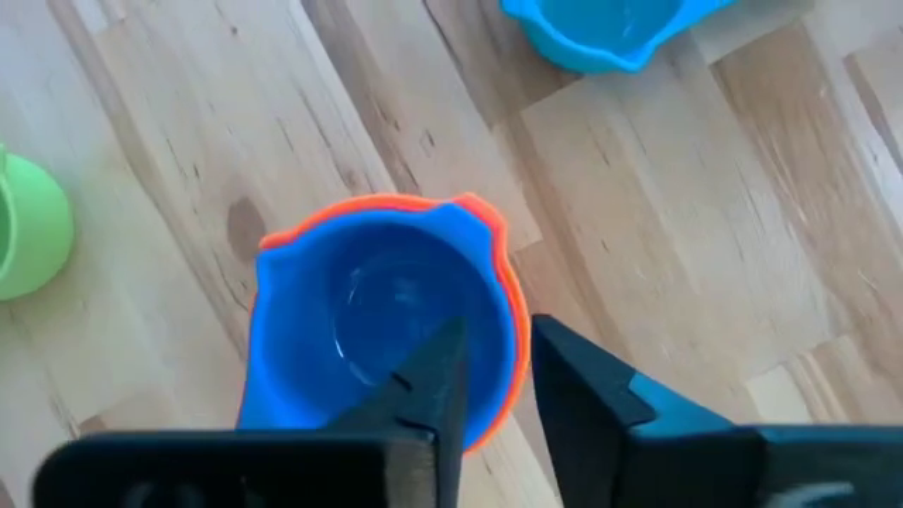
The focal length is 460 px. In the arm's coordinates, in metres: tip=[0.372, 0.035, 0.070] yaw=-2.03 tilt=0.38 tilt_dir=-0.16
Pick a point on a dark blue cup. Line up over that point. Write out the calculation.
Dark blue cup: at (377, 328)
Spot straight below the gripper: (505, 322)
Gap right in the image ≈ -0.049 m
Gap up in the image ≈ -0.010 m
Image right, in the arm's axes = (cos(yaw), sin(yaw)) = (cos(-2.03), sin(-2.03)) = (-0.443, -0.896)
Image up, in the arm's axes = (-sin(yaw), cos(yaw)) = (0.896, -0.443)
Move = gap right × image right + gap up × image up = -0.049 × (-0.443, -0.896) + (-0.010) × (0.896, -0.443) = (0.013, 0.048) m
New position = tip + move = (0.372, 0.035) + (0.013, 0.048) = (0.385, 0.083) m
Distance to move = √(0.013² + 0.048²) = 0.050 m
Already lined up (within 0.02 m)? 0.050 ≥ 0.02, so no
